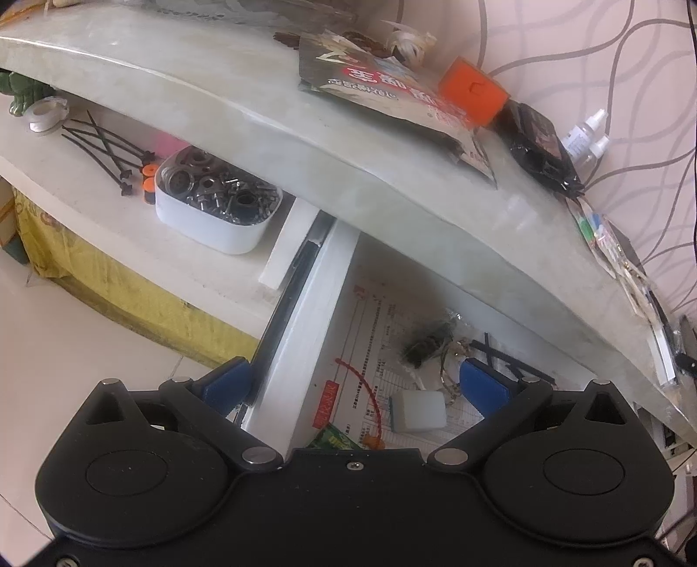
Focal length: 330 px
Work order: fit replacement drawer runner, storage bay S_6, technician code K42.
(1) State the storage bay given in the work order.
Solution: The storage bay is S_6.
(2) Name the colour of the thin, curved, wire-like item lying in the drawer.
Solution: The thin, curved item is red.
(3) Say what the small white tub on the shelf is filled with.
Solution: It is filled with small metal hardware such as nuts and washers.
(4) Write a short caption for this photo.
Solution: A gripper hovers over an open drawer beneath a cluttered, pale countertop.
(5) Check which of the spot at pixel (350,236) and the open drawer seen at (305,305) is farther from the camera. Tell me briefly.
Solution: I'd go with the spot at pixel (350,236).
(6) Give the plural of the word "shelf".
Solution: Shelves
